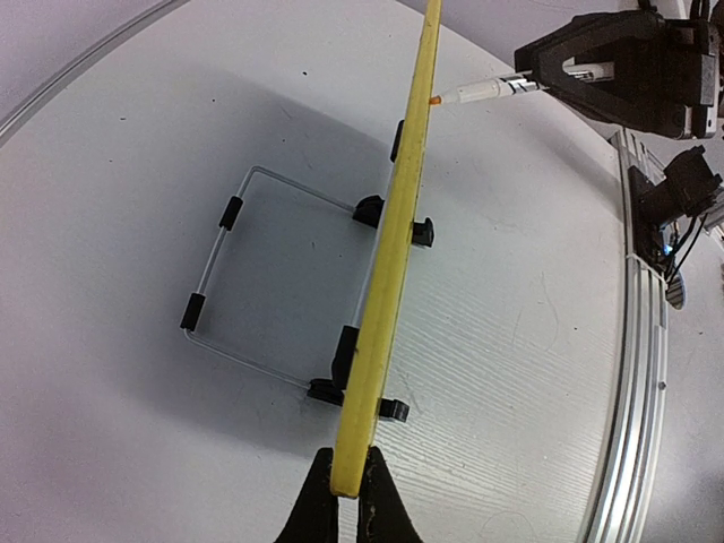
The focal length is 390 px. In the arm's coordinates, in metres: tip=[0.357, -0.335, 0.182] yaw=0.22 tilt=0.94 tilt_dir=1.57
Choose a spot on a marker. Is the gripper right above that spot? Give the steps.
Marker: pixel (506, 85)
Where the gripper would land: (282, 449)
Offset right in the image ≈ 0.065 m
Offset up in the image ≈ 0.146 m
Image right, in the arm's axes = (cos(yaw), sin(yaw)) = (cos(0.22), sin(0.22)) = (0.976, 0.218)
Image up, in the arm's axes = (-sin(yaw), cos(yaw)) = (-0.218, 0.976)
Move = offset right × image right + offset up × image up = 0.065 × (0.976, 0.218) + 0.146 × (-0.218, 0.976) = (0.032, 0.157) m
Target = tip + move = (0.357, -0.335) + (0.032, 0.157) = (0.389, -0.178) m
Distance to move = √(0.032² + 0.157²) = 0.160 m
Lined up (within 0.02 m)? 0.160 ≥ 0.02, so no
